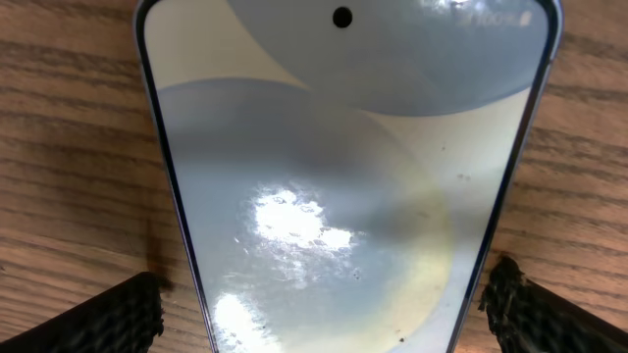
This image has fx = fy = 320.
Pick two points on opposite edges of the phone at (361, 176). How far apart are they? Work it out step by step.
Real size ≈ 8.3 cm
Opposite edges: (169, 176), (510, 176)
Size in the image = 510 - 169 = 341 px
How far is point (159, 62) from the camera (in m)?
0.064
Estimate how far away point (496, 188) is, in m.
0.077
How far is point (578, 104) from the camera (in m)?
0.070
